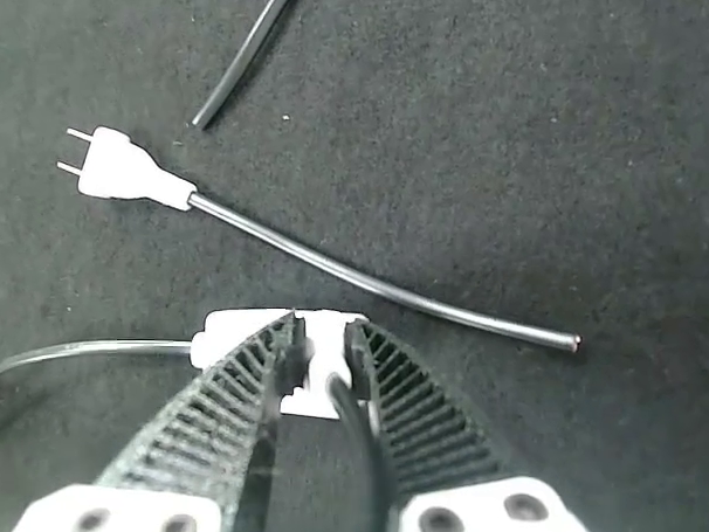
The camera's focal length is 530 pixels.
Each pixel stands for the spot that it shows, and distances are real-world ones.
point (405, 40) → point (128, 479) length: 5.4in.
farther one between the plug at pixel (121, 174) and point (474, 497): The plug at pixel (121, 174).
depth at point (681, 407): 5.6in.
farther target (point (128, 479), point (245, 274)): Point (245, 274).
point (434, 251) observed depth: 6.3in.
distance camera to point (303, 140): 6.7in.
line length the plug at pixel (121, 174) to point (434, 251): 4.3in.
